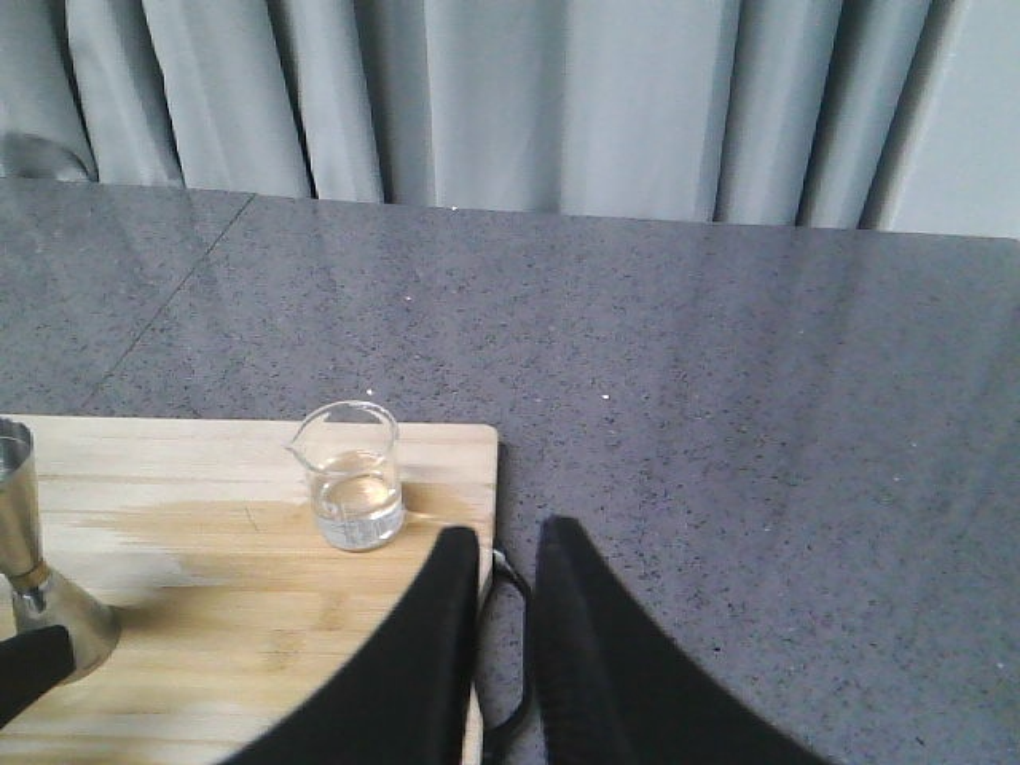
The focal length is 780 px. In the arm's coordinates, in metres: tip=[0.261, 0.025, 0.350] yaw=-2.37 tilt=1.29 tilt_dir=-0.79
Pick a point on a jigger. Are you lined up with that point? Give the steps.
Jigger: pixel (48, 598)
Going straight down, the gripper lands: below the picture
Error right in the picture ≈ -0.199 m
Error up in the picture ≈ 0.131 m
Picture right, in the arm's axes = (cos(yaw), sin(yaw)) = (cos(-2.37), sin(-2.37)) = (-0.717, -0.697)
Picture up, in the arm's axes = (-sin(yaw), cos(yaw)) = (0.697, -0.717)
Move = error right · picture right + error up · picture up = -0.199 · (-0.717, -0.697) + 0.131 · (0.697, -0.717) = (0.234, 0.045) m
Goal = tip + move = (0.261, 0.025) + (0.234, 0.045) = (0.495, 0.070) m
Length of the move = √(0.234² + 0.045²) = 0.238 m
Lined up (within 0.02 m)? 0.238 ≥ 0.02, so no
